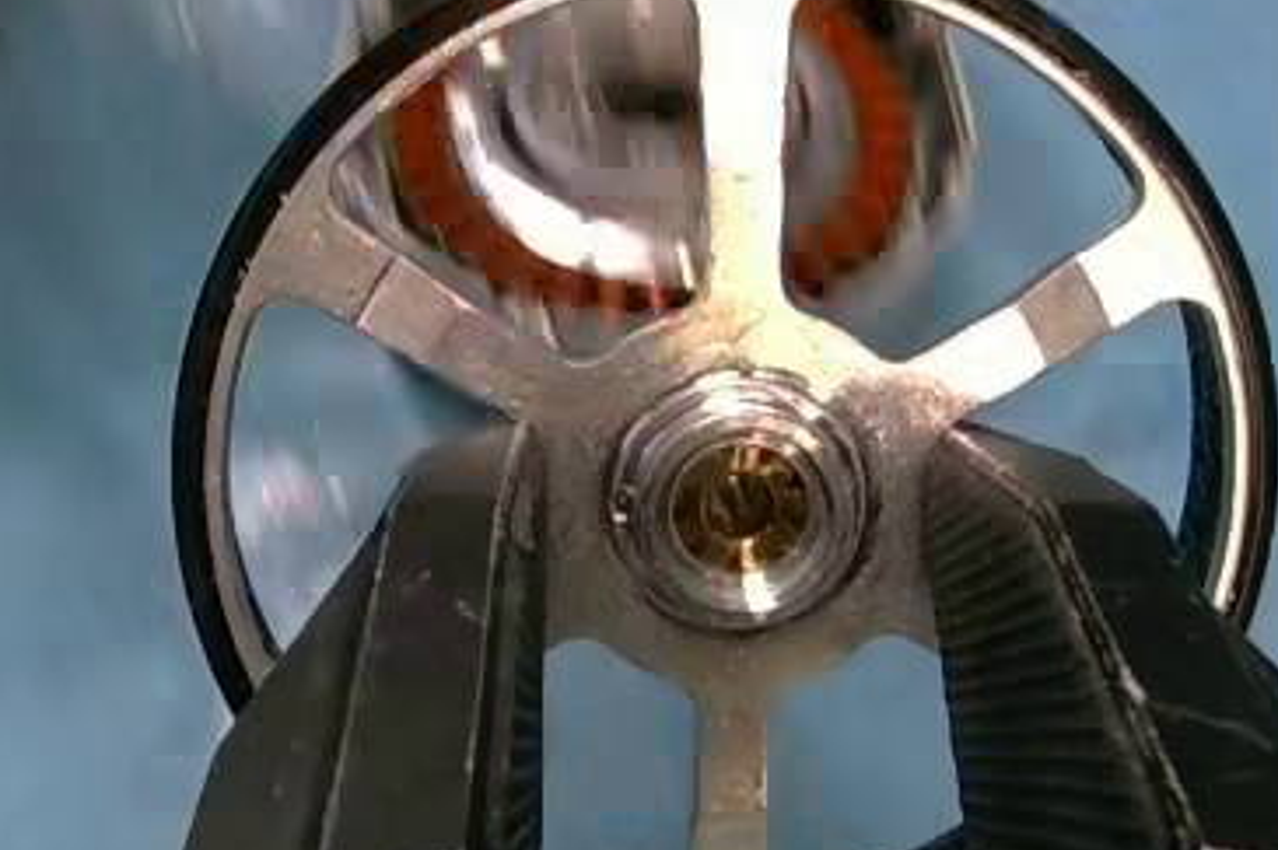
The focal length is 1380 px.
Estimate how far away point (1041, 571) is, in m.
0.08
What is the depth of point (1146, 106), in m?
0.10
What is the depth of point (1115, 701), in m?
0.07
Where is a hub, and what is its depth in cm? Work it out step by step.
Position in the image: (733, 498)
Edges: (610, 501), (866, 501)
Span in the image = 866 - 610 = 256 px
Actual span: about 1.8 cm
Distance from the camera = focal length * actual span / span in the image = 1380 * 1.8 / 256 = 9.7 cm
